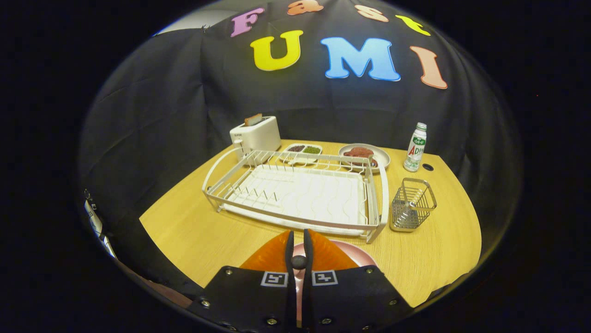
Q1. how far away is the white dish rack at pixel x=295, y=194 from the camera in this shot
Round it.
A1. 0.41 m

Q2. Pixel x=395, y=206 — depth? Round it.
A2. 0.29 m

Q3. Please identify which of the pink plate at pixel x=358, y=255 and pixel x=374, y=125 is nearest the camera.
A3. the pink plate at pixel x=358, y=255

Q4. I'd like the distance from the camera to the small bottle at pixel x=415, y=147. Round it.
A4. 0.40 m

